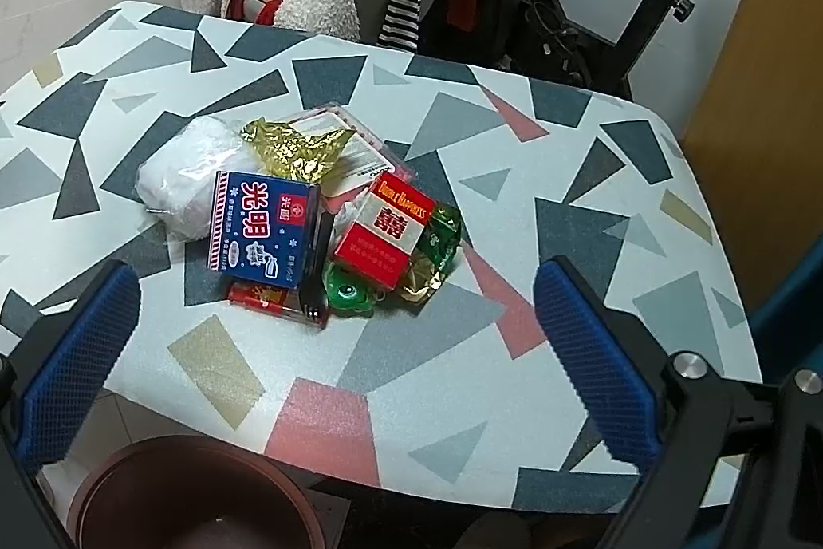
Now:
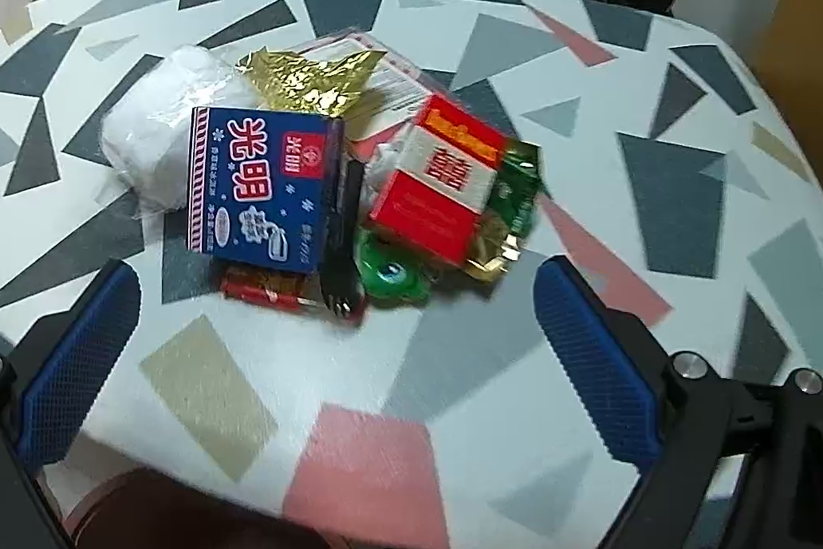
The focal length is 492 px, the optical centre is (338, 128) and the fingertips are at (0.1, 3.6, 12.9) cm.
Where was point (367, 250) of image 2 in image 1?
[332, 276]
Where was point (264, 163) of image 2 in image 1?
[265, 213]
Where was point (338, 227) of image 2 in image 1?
[313, 259]
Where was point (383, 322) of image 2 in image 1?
[340, 326]
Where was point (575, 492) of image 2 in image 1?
[471, 453]
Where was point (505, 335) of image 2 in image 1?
[427, 340]
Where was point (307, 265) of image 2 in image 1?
[290, 283]
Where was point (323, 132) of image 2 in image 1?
[306, 195]
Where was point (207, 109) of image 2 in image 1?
[227, 173]
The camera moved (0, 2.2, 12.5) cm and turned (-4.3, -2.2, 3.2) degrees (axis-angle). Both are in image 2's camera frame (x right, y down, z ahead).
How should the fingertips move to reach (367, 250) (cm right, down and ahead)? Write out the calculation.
Same point in image 1: (332, 276)
Lens distortion: too large to triangulate
Depth ~ 27.2 cm
Right of the camera ~ 1.6 cm
Down from the camera ~ 6.9 cm
From the fingertips = (right, down, depth) - fingertips = (1.6, 6.9, 27.2) - (0.1, 3.6, 12.9) = (1.5, 3.3, 14.3) cm
Is that point where the fingertips would close? no
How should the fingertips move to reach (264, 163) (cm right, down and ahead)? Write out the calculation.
Same point in image 1: (265, 213)
Lens distortion: small
Corrected for the turn = (265, 213) rotated by (4.3, 2.2, -3.2) degrees = (289, 178)
Shift in x = 289 - 264 = 25 px
Pixels from centre = 289 - 338 = -49 px
Depth = (focal length * move right - pixels from centre * move ahead) / shift = (492 * 0 - (-49) * 12.5) / 25 = (0 - (-612.5)) / 25 = 612.5 / 25 = 24.5 cm
Right of the camera = (x - centre x) * depth / focal length = (264 - 338) * 24.5 / 492 = -3.7 cm
Down from the camera = (y - centre y) * depth / focal length = (163 - 128) * 24.5 / 492 = 1.7 cm
From the fingertips = (right, down, depth) - fingertips = (-3.7, 1.7, 24.5) - (0.1, 3.6, 12.9) = (-3.8, -1.9, 11.6) cm
Is that point where the fingertips would close? no
